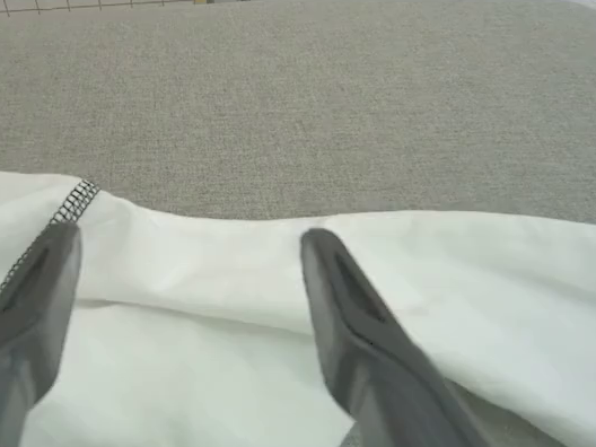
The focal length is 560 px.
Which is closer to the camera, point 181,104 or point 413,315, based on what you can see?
point 413,315

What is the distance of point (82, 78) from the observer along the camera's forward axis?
27.5 centimetres

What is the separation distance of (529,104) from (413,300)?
0.534 feet

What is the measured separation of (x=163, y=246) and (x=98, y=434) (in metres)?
0.061

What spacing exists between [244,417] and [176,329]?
0.033m

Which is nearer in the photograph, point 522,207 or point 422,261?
point 422,261

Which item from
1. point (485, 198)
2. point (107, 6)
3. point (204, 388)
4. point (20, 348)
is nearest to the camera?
point (20, 348)

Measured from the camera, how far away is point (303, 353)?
179 millimetres

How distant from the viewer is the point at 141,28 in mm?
318

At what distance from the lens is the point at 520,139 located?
11.09 inches

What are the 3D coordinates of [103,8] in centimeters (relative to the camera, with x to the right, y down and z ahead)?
(-29.0, -32.7, 78.4)

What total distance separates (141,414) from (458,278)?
11.2cm

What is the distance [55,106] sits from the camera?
0.833 ft

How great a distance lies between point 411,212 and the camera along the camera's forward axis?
0.213 meters

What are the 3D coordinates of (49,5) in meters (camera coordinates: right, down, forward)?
(-0.370, -0.332, 0.763)

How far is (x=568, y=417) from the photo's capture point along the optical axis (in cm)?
17.9

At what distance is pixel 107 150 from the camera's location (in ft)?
0.764

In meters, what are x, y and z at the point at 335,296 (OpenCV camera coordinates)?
(0.006, 0.012, 0.093)

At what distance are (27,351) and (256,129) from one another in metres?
0.192

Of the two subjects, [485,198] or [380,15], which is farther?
[380,15]

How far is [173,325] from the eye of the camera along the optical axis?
0.174 metres

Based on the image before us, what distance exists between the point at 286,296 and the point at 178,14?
0.762 feet

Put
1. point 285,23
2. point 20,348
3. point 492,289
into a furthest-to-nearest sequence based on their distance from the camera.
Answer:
point 285,23 > point 492,289 > point 20,348
